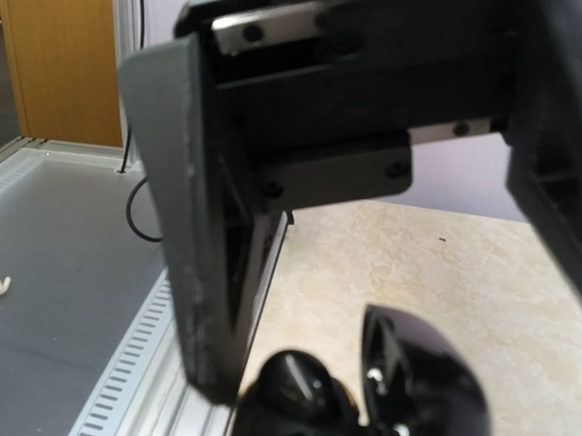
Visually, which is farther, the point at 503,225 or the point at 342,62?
the point at 503,225

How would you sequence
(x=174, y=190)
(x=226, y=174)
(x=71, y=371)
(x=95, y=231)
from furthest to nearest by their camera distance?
(x=95, y=231) > (x=71, y=371) > (x=226, y=174) > (x=174, y=190)

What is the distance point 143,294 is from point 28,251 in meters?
0.19

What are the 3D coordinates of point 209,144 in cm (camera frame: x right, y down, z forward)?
(-1.6, -1.6, 9.8)

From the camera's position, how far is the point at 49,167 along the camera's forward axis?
0.77 meters

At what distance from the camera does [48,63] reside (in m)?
1.07

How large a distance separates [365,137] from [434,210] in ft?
2.08

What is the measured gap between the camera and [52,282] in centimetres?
51.8

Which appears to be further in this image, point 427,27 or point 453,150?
point 453,150

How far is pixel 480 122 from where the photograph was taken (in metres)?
0.13

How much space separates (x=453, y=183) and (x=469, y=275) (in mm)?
221

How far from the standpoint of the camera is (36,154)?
2.651ft

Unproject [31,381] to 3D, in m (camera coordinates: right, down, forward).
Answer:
(-0.244, 0.156, 0.397)

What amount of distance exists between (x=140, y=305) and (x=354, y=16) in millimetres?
458

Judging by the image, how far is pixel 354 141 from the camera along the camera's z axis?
13.3 centimetres

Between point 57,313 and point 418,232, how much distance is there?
1.623 ft

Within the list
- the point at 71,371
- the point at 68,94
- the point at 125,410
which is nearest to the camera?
the point at 125,410

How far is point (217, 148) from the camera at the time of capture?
0.10 metres

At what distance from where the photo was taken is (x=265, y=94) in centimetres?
12.2

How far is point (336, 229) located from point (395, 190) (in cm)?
52.2

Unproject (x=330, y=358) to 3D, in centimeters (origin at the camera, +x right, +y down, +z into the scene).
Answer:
(4.4, 14.2, 45.7)

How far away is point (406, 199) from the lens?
2.555ft

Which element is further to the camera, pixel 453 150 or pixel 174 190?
pixel 453 150
